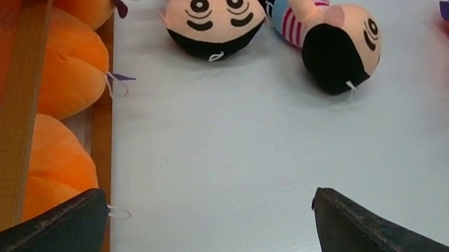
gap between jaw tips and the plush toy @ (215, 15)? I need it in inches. 14.1 in
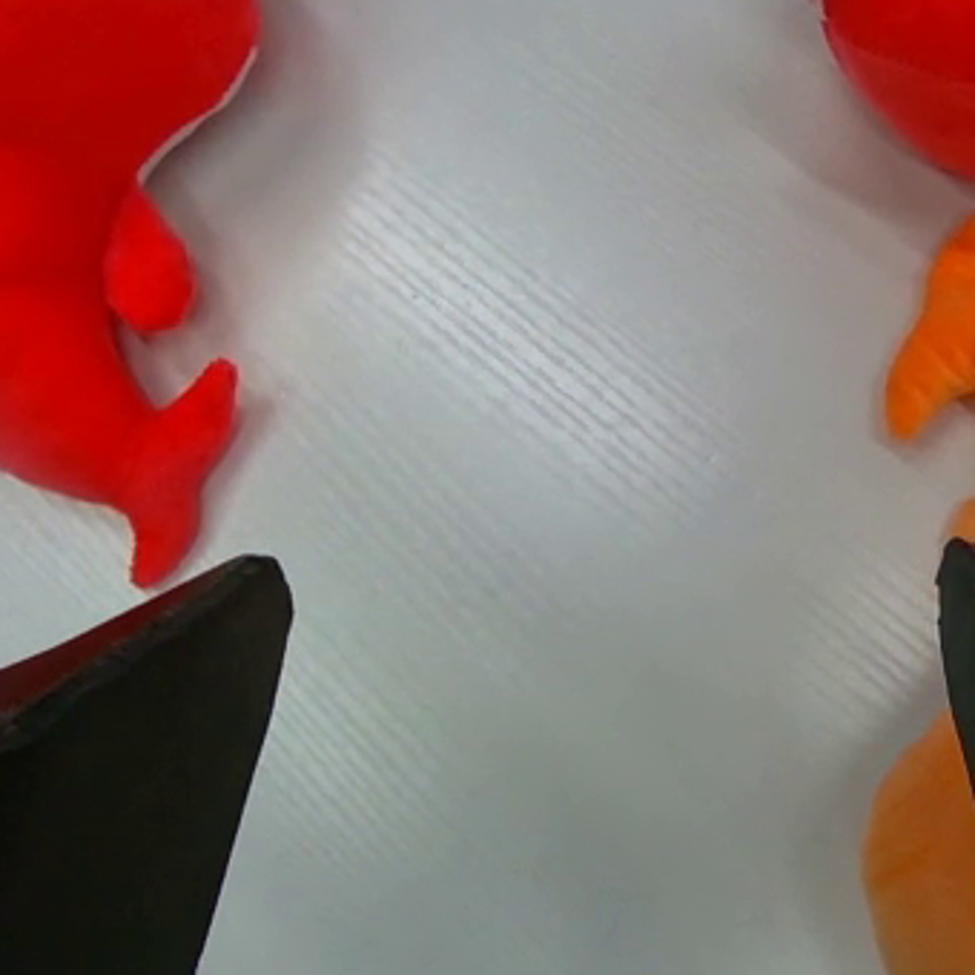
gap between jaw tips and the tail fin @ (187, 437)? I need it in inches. 8.4 in
